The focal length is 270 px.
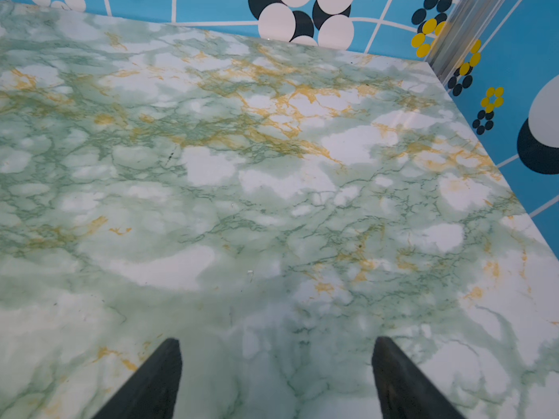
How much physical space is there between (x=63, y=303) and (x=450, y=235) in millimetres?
288

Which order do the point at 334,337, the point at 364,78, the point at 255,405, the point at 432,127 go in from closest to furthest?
the point at 255,405 → the point at 334,337 → the point at 432,127 → the point at 364,78

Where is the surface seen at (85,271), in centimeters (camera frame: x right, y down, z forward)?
(-12.1, 3.6, 16.3)

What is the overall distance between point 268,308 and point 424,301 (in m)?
0.115

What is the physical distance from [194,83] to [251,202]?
15.5cm

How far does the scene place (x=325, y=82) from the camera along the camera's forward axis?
331 millimetres

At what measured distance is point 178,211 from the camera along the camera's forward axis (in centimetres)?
19.8

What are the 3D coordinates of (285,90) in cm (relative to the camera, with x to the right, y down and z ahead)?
(0.7, -12.9, 30.6)

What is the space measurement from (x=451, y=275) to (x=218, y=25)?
0.399 meters

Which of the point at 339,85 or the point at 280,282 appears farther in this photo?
the point at 339,85

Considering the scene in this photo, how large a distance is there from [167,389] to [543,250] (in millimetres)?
322

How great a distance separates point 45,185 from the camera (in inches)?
7.34

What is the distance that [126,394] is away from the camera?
0.066 metres

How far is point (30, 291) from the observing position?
0.496ft

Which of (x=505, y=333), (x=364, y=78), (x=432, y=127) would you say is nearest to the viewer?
(x=505, y=333)

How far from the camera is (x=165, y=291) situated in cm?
16.7

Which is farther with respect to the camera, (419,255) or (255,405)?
(419,255)

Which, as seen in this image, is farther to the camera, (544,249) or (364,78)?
(364,78)

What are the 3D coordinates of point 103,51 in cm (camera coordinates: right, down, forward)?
(-19.2, -16.1, 27.9)

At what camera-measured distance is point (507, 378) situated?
0.184 meters

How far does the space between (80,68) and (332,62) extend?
11.62 inches

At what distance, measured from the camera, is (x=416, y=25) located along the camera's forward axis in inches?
16.23

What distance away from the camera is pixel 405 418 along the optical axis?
0.223ft
